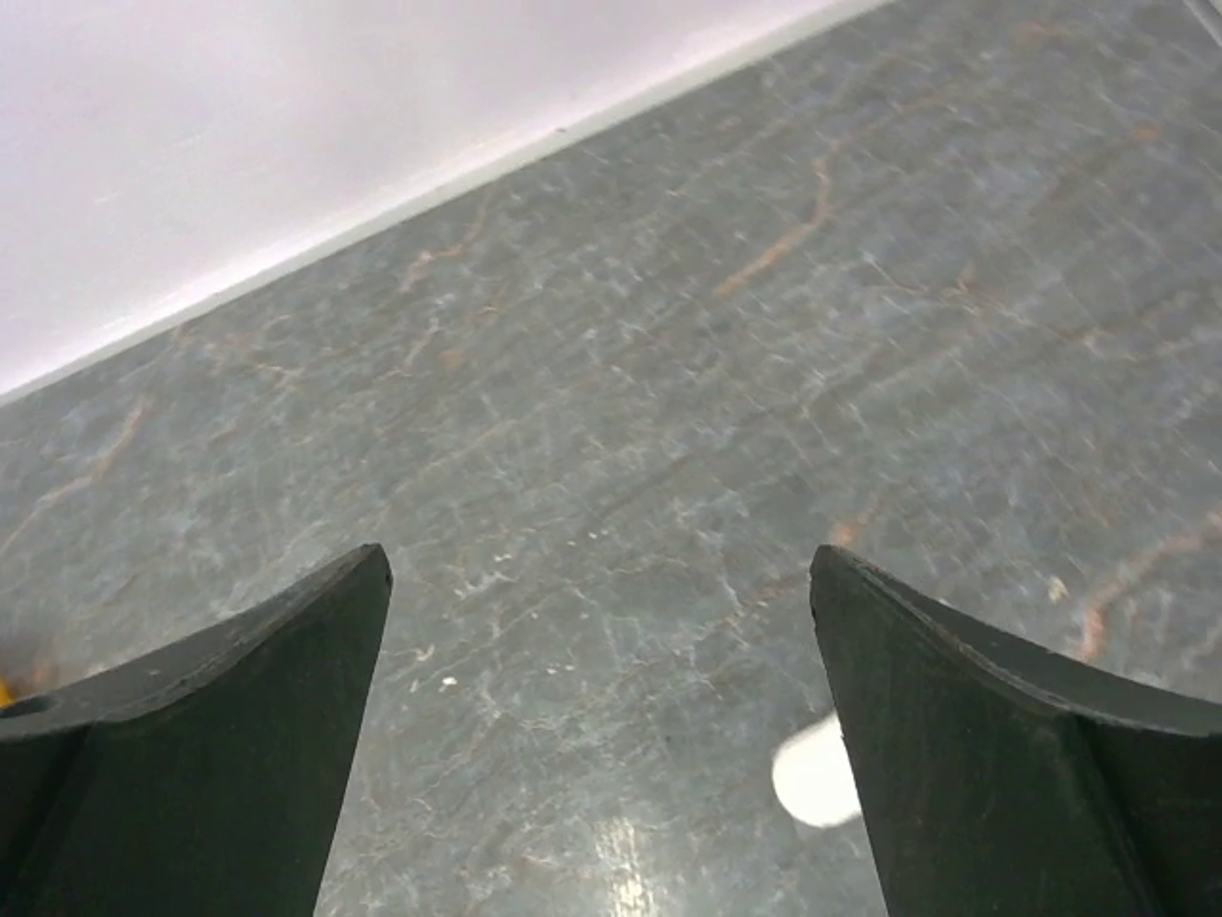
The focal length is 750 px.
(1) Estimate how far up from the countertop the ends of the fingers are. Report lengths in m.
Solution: I'd estimate 0.246 metres.
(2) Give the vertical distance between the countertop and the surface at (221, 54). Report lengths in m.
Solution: It's 0.146 metres up.
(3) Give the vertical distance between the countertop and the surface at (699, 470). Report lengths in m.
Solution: It's 0.000 metres up.
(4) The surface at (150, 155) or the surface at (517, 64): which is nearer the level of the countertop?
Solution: It's the surface at (517, 64).
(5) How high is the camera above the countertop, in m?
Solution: The camera is at 0.382 metres.
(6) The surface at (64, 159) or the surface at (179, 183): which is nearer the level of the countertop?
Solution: The surface at (179, 183) is lower.
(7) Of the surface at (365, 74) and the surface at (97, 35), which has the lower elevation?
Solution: It's the surface at (365, 74).
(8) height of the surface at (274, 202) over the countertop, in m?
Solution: Its height is 0.036 metres.
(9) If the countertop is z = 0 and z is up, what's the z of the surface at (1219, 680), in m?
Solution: Its height is 0.000 metres.
